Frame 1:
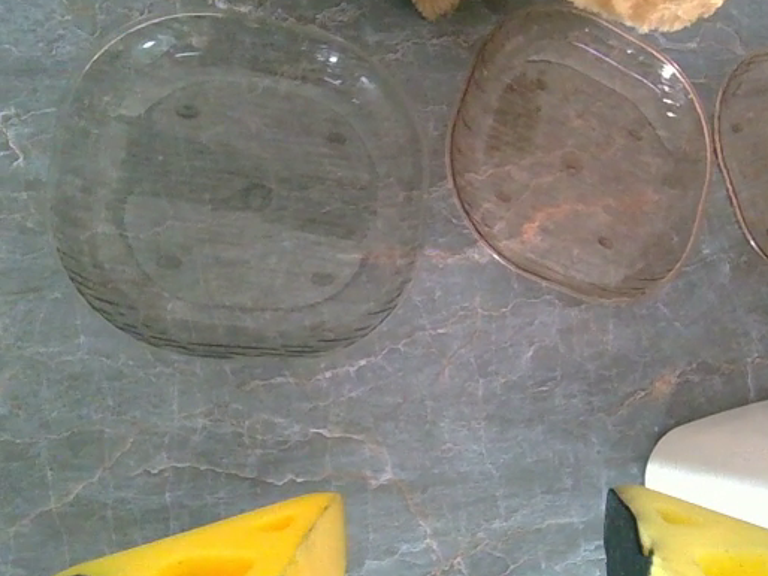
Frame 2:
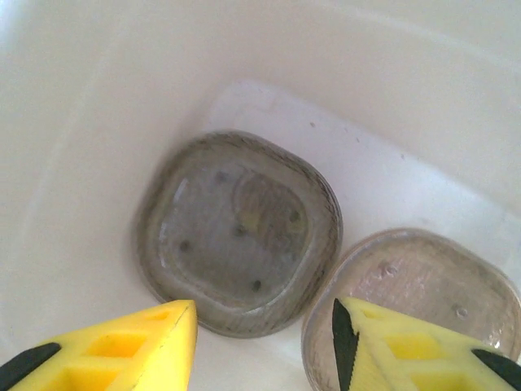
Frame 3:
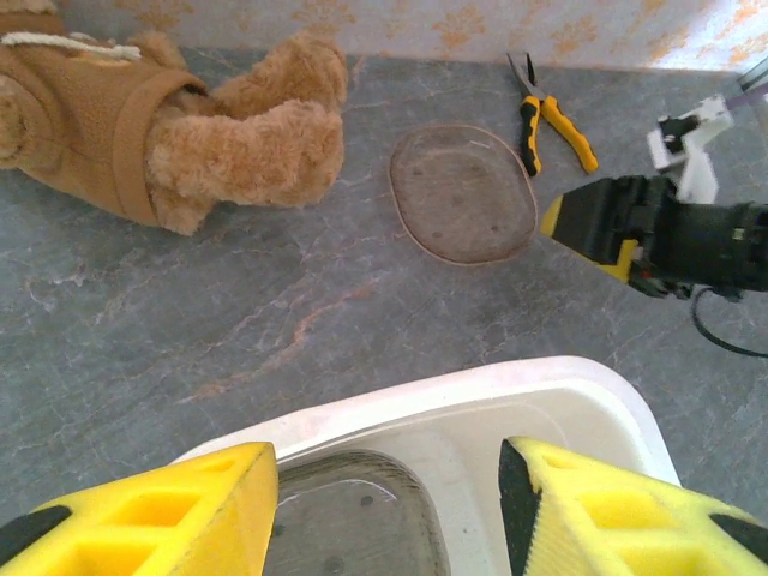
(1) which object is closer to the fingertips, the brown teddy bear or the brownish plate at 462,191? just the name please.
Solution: the brown teddy bear
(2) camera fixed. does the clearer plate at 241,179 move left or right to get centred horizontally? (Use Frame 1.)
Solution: right
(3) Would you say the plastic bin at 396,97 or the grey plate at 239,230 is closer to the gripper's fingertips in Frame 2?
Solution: the grey plate
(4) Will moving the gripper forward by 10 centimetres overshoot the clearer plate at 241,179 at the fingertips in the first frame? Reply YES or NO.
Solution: NO
